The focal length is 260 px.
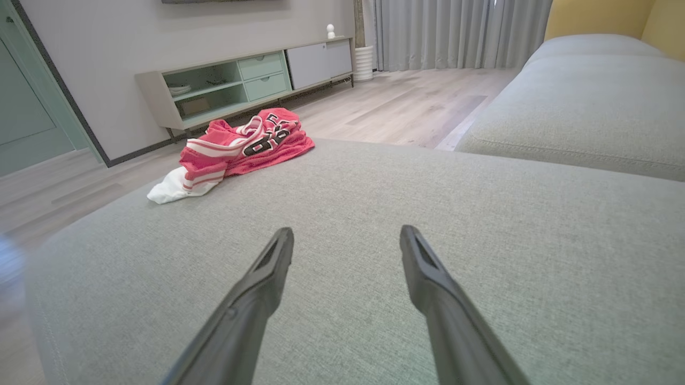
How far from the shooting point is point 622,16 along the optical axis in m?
1.66

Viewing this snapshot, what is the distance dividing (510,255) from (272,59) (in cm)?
239.2

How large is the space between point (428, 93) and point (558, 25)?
1.06 meters

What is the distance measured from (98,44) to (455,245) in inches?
91.83

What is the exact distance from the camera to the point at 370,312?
0.18m

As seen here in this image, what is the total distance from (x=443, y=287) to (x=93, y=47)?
2.36 meters

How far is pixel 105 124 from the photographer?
5.550ft

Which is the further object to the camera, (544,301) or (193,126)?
(193,126)

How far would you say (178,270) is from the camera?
247mm

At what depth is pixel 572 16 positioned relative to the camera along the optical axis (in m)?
1.85

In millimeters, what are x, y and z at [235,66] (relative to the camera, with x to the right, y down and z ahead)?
(-782, -1084, 1907)

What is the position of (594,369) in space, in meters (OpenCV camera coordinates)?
(0.128, 0.080, 0.127)

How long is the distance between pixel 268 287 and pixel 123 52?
2.36m

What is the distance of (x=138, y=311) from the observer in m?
0.22

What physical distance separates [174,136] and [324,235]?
7.478 feet

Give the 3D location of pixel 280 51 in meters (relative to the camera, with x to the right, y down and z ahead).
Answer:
(-0.506, -1.329, 2.134)

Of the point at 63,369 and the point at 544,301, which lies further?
the point at 63,369

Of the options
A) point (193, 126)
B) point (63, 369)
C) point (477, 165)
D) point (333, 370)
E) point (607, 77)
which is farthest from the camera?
point (193, 126)

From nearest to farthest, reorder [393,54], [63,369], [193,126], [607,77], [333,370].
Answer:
1. [333,370]
2. [63,369]
3. [607,77]
4. [193,126]
5. [393,54]

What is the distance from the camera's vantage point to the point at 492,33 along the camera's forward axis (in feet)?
9.33

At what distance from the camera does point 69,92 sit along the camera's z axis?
59.15 inches

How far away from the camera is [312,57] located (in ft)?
7.86
